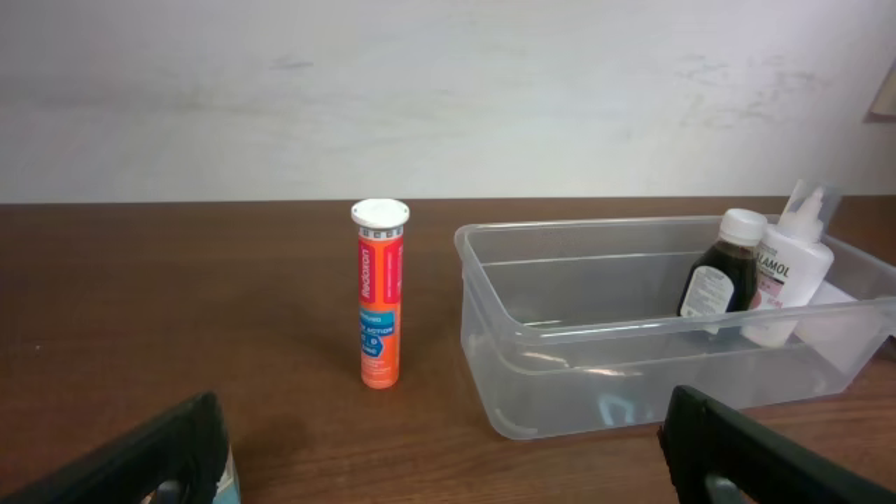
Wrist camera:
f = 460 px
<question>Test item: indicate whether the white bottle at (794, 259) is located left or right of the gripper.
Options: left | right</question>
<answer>right</answer>
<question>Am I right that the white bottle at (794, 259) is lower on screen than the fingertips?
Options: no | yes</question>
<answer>no</answer>
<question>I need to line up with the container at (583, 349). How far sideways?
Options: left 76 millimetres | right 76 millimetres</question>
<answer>right 76 millimetres</answer>
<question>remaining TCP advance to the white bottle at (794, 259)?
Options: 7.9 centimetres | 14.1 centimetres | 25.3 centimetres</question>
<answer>25.3 centimetres</answer>
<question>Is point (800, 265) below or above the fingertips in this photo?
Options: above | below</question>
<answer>above</answer>
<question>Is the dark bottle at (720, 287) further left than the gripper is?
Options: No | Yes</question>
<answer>No</answer>
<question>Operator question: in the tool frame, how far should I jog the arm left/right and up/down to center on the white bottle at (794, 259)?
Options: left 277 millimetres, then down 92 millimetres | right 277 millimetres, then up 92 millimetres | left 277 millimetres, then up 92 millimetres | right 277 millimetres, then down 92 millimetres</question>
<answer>right 277 millimetres, then down 92 millimetres</answer>
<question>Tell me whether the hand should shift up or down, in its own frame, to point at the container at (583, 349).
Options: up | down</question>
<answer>down</answer>
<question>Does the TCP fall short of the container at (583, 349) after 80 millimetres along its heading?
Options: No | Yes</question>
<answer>Yes</answer>
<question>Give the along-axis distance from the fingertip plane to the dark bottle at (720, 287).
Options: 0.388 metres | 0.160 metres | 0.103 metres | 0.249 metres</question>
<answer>0.249 metres</answer>
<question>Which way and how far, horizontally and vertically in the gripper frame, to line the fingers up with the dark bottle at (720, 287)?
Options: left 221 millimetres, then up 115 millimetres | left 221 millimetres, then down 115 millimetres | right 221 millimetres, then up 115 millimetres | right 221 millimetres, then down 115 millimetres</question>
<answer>right 221 millimetres, then down 115 millimetres</answer>
